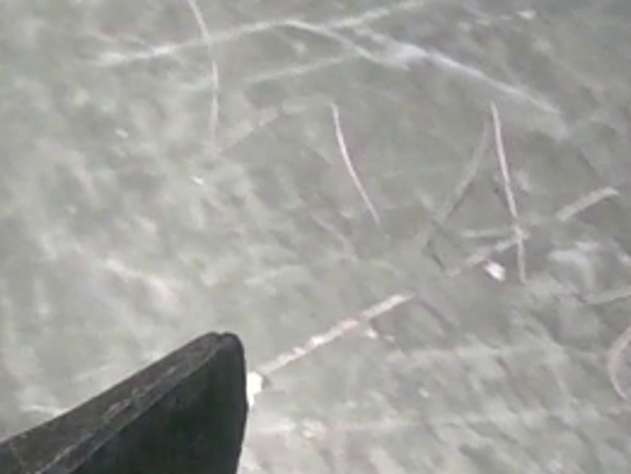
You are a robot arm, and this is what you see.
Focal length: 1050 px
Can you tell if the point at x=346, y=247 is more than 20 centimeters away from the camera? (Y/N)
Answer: Y
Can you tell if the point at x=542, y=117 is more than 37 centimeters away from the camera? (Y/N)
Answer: Y
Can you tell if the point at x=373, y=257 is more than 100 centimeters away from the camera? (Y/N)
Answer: N
